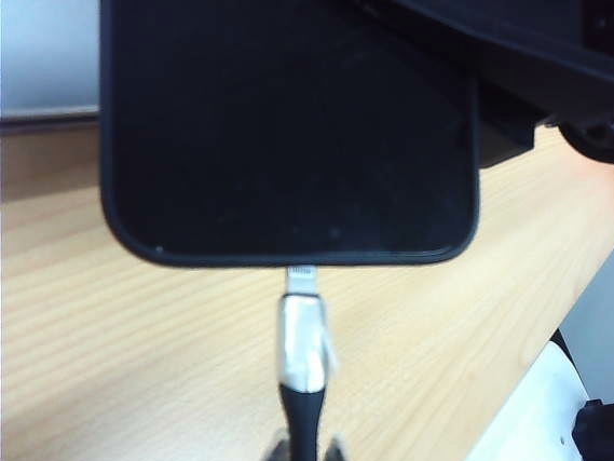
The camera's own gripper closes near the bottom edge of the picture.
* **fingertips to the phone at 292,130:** 6.2 cm
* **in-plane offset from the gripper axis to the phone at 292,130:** left: 0.2 cm, up: 5.7 cm
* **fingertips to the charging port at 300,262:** 3.8 cm
